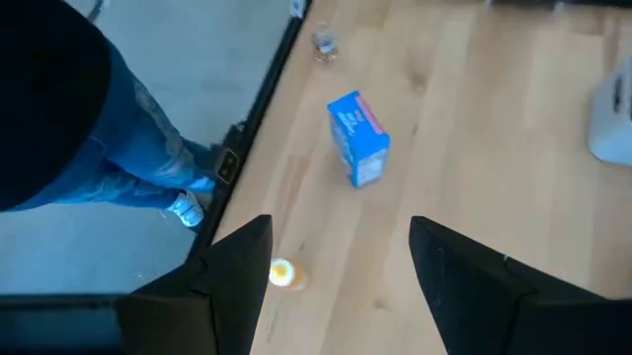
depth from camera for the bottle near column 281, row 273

The camera is 332 millimetres from the bottle near column 281, row 273.

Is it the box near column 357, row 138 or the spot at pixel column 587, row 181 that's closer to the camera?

The box near column 357, row 138 is closer to the camera.

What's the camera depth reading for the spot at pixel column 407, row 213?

It's 436 millimetres away.

